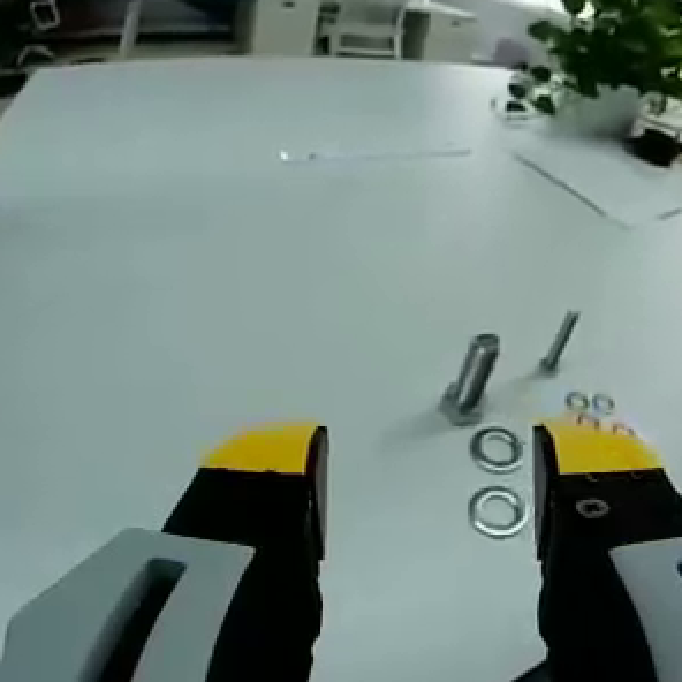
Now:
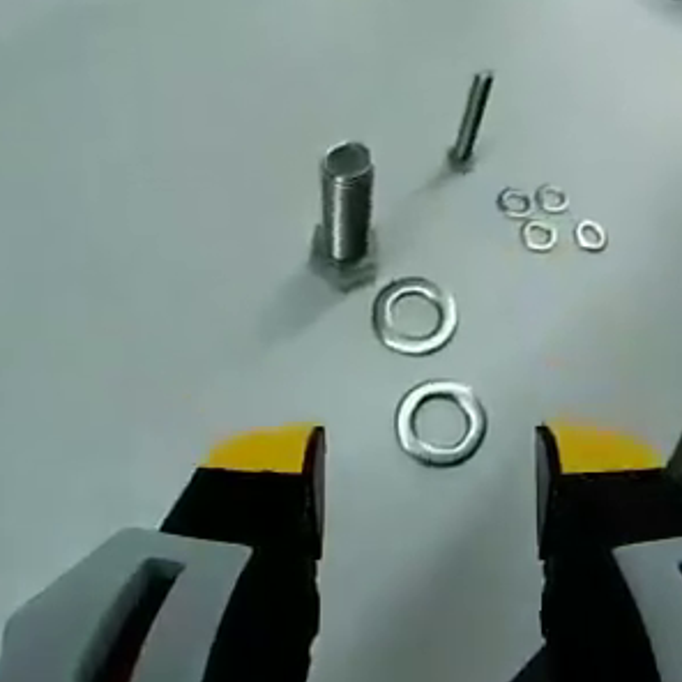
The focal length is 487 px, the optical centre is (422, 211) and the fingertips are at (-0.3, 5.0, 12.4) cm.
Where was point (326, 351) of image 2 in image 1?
[436, 457]
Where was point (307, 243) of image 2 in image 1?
[440, 392]
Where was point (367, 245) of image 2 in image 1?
[479, 401]
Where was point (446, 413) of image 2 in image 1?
[503, 506]
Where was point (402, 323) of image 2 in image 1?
[489, 452]
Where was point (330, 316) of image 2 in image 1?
[442, 439]
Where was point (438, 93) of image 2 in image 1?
[542, 321]
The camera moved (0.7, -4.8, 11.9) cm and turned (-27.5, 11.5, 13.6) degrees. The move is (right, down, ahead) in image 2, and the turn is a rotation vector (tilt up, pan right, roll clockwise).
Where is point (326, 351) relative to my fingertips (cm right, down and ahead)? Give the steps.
Same point in image 1: (436, 457)
Lens distortion: too large to triangulate
Depth ≈ 19.2 cm
Right of the camera ≈ -4.0 cm
Down from the camera ≈ 5.8 cm
From the fingertips = (right, down, depth) − fingertips = (-4.0, 5.8, 19.2) − (-0.3, 5.0, 12.4) = (-3.7, 0.8, 6.8) cm
If I closed now, would that point be between the fingertips? no
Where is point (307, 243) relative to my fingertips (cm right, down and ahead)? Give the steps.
Same point in image 1: (440, 392)
Lens distortion: too large to triangulate
Depth ≈ 22.2 cm
Right of the camera = (x − centre x) × depth / focal length = (307 − 422) × 22.2 / 487 = -5.2 cm
Down from the camera = (y − centre y) × depth / focal length = (243 − 211) × 22.2 / 487 = 1.5 cm
From the fingertips = (right, down, depth) − fingertips = (-5.2, 1.5, 22.2) − (-0.3, 5.0, 12.4) = (-4.9, -3.5, 9.8) cm
If I closed now, would that point be between the fingertips? no
